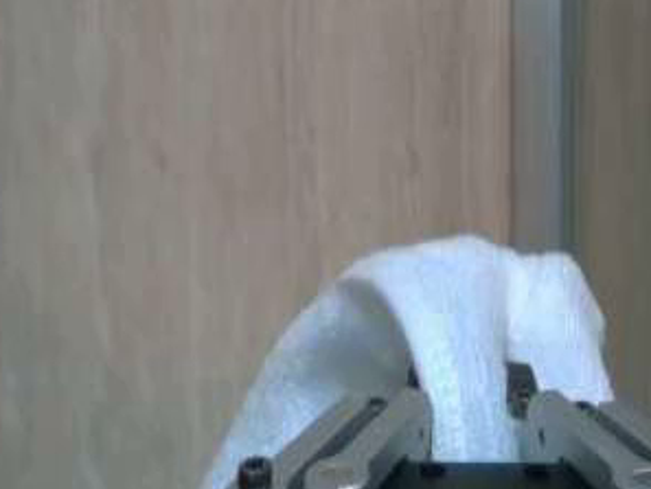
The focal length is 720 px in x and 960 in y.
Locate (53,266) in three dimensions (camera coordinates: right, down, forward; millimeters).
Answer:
(-80, 4, 227)

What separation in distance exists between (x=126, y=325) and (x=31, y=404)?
33 mm

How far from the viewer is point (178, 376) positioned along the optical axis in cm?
26.6

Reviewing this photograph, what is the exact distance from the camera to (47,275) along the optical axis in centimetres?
22.6

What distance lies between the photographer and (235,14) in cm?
27.3

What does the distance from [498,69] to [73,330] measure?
29.7cm

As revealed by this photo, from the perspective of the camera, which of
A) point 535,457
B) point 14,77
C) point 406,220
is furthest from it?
point 406,220

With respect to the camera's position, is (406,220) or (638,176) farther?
(638,176)

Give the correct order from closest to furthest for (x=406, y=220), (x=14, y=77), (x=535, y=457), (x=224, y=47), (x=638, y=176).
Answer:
(x=535, y=457) < (x=14, y=77) < (x=224, y=47) < (x=406, y=220) < (x=638, y=176)

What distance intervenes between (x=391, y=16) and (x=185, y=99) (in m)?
0.132

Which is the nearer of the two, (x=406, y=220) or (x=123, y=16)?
(x=123, y=16)

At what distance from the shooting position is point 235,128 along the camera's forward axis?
0.279 m

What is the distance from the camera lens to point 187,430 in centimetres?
27.0

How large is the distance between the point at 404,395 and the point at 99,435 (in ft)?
0.403

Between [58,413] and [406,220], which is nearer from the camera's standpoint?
[58,413]

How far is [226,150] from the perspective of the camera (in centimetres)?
27.5

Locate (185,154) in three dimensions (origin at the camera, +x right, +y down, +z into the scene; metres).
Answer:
(-0.049, -0.024, 0.261)

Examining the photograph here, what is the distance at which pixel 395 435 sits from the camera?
144 mm

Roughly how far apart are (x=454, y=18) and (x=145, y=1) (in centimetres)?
20.7

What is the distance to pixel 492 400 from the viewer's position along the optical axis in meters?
0.167

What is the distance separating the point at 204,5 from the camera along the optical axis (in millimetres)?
262

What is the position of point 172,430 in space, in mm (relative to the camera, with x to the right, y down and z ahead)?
(-52, 48, 265)

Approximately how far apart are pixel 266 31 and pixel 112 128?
2.93 inches
